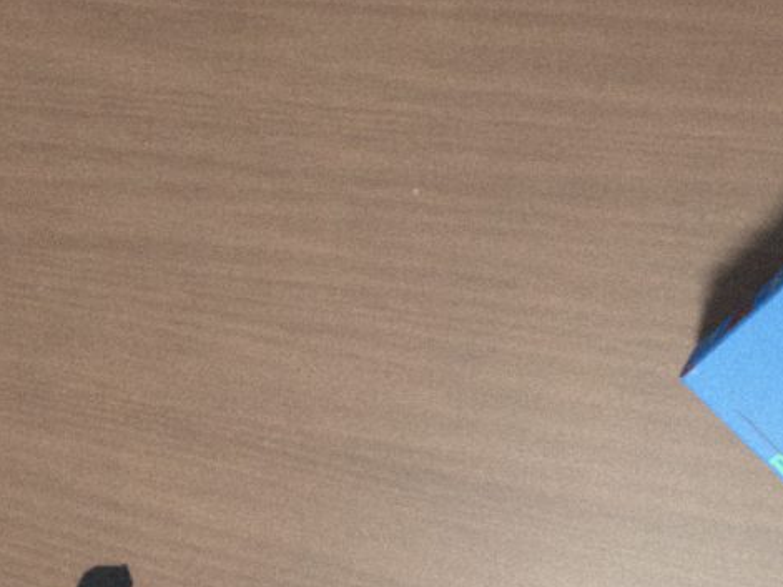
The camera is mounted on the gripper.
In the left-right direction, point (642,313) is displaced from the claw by 0.046 m to the right.
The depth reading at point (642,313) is 0.273 m.
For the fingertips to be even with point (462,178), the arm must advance 0.150 m.
